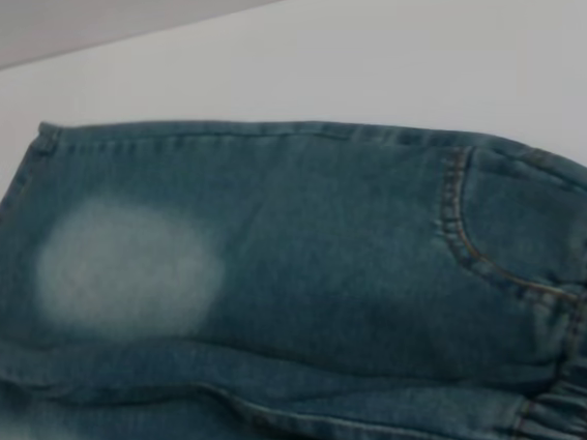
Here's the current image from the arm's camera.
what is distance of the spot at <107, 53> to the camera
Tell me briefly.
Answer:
57.9 cm.
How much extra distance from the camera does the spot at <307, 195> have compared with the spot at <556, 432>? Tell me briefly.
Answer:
Looks like 13.9 cm.
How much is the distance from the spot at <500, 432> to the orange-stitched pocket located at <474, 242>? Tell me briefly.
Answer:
I'd say 9.8 cm.
